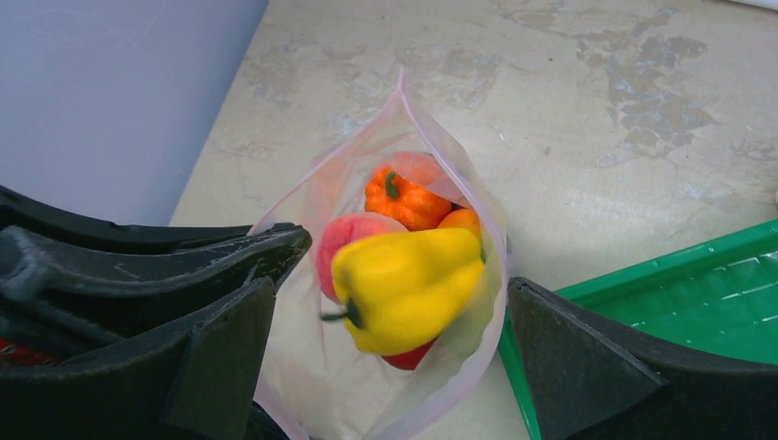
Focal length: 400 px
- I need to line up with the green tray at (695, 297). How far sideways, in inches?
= 10.8 right
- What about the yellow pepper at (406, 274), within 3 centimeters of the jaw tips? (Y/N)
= N
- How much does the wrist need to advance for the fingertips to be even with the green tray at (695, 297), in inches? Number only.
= 4.5
